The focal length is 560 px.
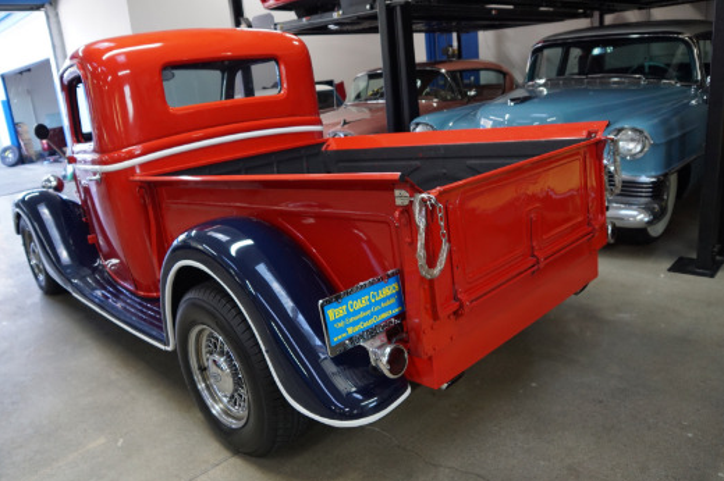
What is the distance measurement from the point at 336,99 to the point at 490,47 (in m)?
4.31

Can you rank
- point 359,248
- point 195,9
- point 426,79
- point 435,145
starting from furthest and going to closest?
point 195,9, point 426,79, point 435,145, point 359,248

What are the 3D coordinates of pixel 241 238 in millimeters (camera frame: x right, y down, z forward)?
(-441, -8, 2039)

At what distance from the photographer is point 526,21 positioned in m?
8.55

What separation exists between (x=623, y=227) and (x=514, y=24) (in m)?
6.05

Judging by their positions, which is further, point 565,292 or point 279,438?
point 565,292

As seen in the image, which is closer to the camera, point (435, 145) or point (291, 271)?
point (291, 271)

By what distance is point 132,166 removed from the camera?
2.80m

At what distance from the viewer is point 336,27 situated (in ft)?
22.3

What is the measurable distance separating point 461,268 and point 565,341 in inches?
58.4

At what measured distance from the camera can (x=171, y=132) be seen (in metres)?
2.89

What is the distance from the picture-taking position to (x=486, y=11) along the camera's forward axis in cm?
649

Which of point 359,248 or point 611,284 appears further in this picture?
point 611,284

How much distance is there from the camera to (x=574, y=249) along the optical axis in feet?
8.07

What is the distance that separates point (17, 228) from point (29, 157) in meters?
14.8

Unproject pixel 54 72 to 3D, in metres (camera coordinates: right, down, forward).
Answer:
(-6.05, -3.30, 10.86)

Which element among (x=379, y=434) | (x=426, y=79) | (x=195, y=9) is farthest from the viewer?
(x=195, y=9)

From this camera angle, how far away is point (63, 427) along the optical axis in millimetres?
2607

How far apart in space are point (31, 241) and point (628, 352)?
166 inches

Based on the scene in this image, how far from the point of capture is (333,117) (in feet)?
22.0

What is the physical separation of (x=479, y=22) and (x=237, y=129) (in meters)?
6.08

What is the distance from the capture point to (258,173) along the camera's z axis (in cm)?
315

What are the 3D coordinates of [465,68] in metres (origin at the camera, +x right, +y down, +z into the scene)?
(1.35, -2.25, 7.32)
